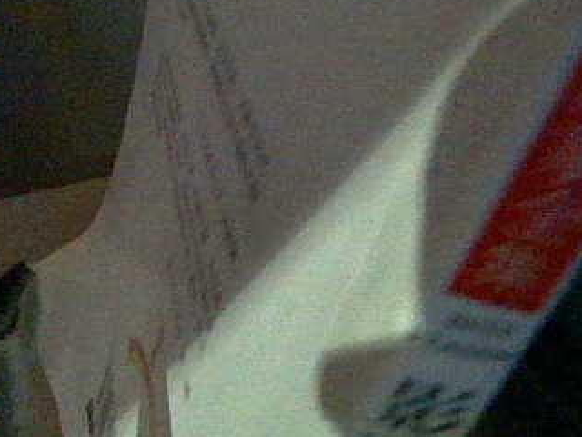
(1) Measure how far pixel (362, 314) and pixel (248, 217) are from each other. Report lengths in inches.
Solution: 1 inch
(2) Measure how far pixel (506, 330) and pixel (311, 157) are from each other. Report lengths in inches.
Solution: 1 inch
(3) Measure how far pixel (191, 383) and pixel (386, 319) are from each other.
[A] 2 inches [B] 1 inch
Solution: A
